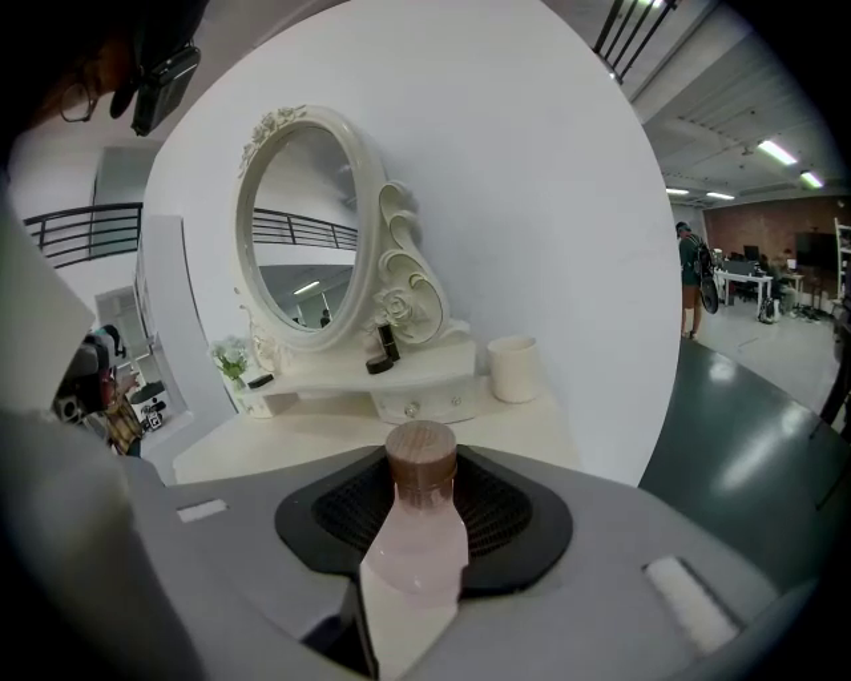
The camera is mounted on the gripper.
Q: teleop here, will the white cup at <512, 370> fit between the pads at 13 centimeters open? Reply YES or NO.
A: YES
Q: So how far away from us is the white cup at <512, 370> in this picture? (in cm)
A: The white cup at <512, 370> sits about 29.8 centimeters away.
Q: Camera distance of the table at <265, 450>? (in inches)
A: 13.4 inches from the camera.
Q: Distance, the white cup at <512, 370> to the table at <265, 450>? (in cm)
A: Looks like 52.1 centimeters.
